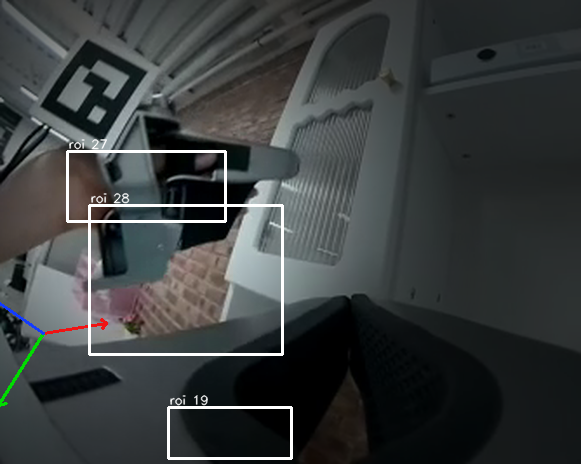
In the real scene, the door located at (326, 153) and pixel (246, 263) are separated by 235 millimetres, point to point.
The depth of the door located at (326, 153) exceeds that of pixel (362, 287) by 133 millimetres.
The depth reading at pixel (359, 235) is 328 millimetres.
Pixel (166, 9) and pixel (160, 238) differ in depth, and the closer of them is pixel (160, 238).
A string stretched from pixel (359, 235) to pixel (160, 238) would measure 225 millimetres.
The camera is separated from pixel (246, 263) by 470 millimetres.
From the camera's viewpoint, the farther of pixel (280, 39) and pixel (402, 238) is pixel (280, 39).
